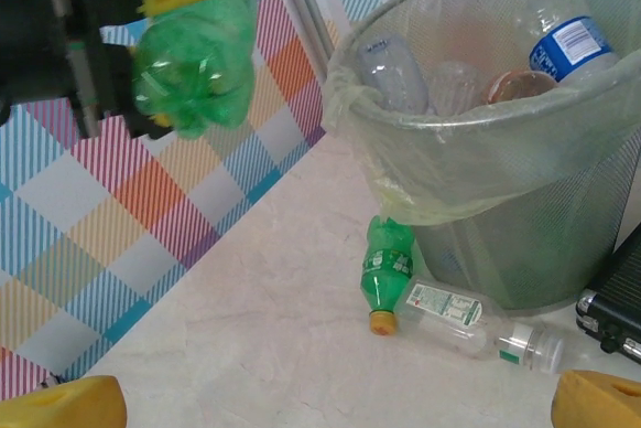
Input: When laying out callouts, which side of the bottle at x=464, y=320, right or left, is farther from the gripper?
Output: right
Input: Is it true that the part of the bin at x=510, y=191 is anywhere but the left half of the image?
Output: yes
